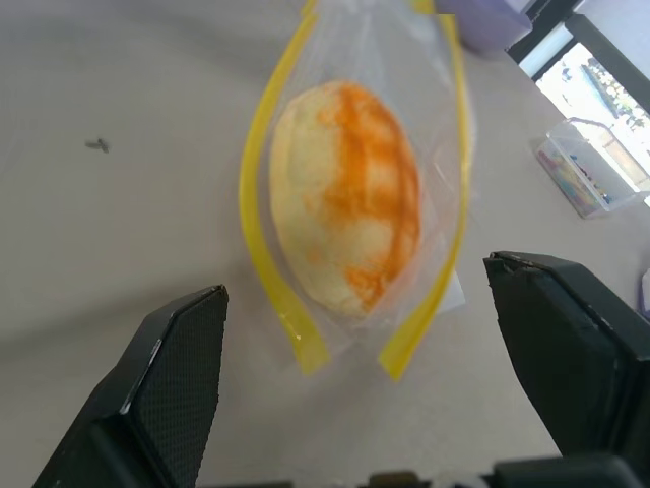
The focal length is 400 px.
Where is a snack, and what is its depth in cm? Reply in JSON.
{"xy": [345, 204], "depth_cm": 14.0}
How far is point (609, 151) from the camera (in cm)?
42.5
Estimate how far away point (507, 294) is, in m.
0.088
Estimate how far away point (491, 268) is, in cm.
9.6
